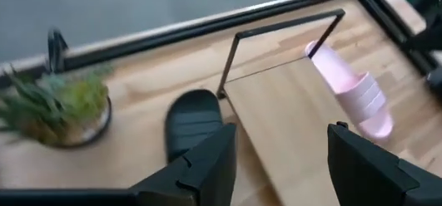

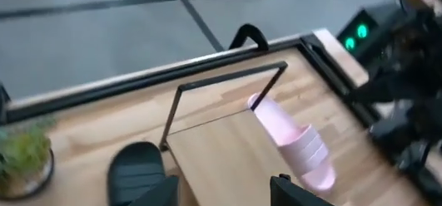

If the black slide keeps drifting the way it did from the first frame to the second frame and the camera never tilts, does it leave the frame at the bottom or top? Bottom
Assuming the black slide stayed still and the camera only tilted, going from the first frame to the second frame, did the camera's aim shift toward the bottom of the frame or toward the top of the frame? Toward the top of the frame
